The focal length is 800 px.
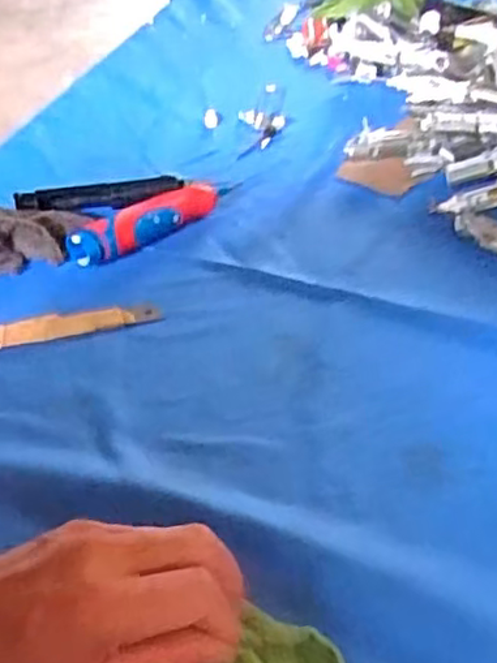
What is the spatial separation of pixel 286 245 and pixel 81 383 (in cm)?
20.6

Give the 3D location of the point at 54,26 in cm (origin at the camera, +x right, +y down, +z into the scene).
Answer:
(-61.0, -94.5, 264.3)

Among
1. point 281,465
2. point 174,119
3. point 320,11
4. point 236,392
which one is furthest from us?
point 320,11

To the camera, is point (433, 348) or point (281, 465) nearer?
point (281, 465)

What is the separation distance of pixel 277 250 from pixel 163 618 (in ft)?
1.218

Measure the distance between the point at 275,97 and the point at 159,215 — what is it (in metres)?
0.251

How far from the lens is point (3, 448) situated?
475 millimetres

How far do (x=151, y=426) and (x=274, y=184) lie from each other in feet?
0.988

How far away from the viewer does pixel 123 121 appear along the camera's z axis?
81.4cm

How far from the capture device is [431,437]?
0.472m

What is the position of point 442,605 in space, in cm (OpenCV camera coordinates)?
(9.7, 13.6, 38.3)

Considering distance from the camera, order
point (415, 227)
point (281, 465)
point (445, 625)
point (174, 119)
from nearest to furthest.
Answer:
point (445, 625) → point (281, 465) → point (415, 227) → point (174, 119)

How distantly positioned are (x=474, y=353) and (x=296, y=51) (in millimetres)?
502

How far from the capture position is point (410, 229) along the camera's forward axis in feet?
2.128

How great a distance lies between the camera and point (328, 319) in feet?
1.840

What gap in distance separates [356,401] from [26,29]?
2.472 meters

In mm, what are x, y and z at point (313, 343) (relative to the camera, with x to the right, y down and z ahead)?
(44, 9, 544)

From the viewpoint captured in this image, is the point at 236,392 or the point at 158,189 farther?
the point at 158,189

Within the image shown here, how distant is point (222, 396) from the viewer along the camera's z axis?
1.651 ft

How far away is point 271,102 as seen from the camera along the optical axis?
818mm

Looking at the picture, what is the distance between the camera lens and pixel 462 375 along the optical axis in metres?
0.512

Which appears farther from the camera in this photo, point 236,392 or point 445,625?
point 236,392

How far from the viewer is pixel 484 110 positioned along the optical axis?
68.4 centimetres
